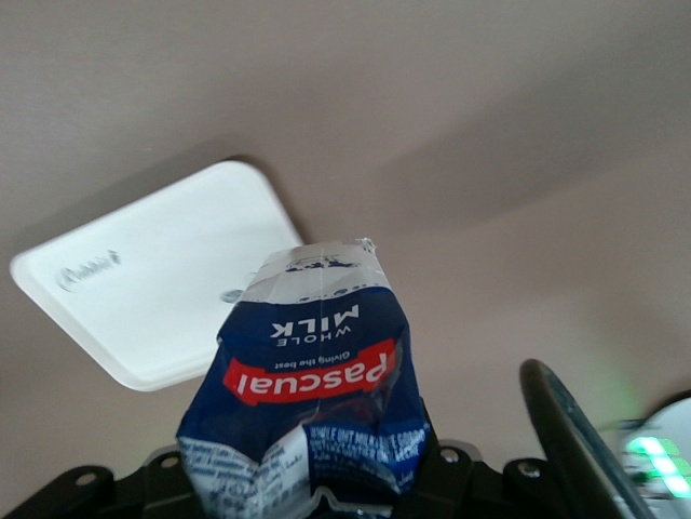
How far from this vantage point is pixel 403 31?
1.080 feet

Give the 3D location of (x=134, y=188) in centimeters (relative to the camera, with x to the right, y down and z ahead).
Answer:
(-20.6, -7.0, 40.1)

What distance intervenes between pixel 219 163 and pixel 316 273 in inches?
9.96

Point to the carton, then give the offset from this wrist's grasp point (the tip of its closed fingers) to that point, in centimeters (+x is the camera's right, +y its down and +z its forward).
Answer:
(308, 373), offset (0.0, -2.9, -4.9)

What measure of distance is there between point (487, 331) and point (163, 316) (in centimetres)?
37.7

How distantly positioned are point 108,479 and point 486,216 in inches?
14.97

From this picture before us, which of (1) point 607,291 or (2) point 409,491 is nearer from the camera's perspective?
(2) point 409,491

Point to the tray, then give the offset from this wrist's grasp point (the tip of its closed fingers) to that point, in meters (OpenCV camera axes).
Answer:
(163, 271), offset (-0.186, -0.048, 0.280)

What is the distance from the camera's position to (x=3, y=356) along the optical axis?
51.5cm

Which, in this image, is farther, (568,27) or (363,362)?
(568,27)

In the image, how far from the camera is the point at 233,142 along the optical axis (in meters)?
0.377

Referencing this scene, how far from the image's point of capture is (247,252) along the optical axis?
0.431 m

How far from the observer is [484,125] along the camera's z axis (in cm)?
36.7

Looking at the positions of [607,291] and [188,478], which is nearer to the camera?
[188,478]

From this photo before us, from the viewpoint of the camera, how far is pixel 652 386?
539 millimetres

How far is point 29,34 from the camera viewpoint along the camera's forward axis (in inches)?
13.14

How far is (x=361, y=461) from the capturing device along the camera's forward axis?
92 mm

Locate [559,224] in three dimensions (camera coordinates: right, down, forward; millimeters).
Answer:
(212, -37, 417)

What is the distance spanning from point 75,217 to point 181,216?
11.2 centimetres
